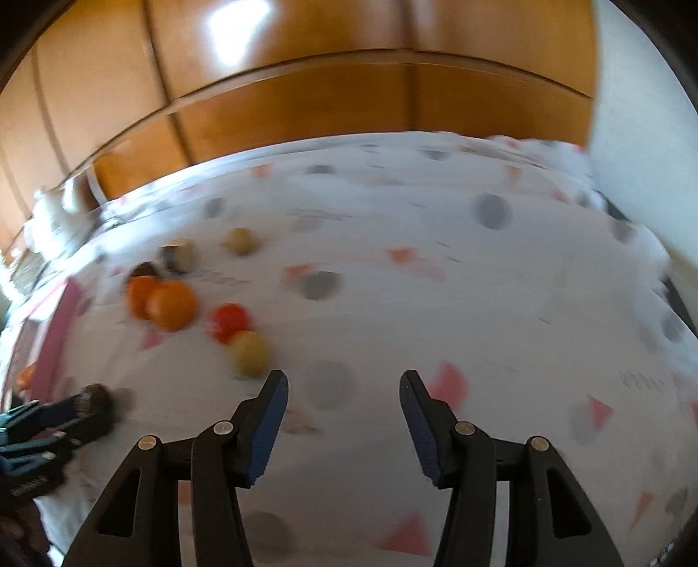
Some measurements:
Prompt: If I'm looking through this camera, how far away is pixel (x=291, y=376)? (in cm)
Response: About 15.2 cm.

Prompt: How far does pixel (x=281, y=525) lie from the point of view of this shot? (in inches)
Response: About 3.7 in.

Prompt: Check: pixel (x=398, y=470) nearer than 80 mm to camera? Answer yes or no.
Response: No.

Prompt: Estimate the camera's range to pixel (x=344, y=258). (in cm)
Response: About 21.1 cm.

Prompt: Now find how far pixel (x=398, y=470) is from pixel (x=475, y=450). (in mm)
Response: About 62 mm.

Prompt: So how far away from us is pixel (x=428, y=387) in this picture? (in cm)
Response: About 13.7 cm.

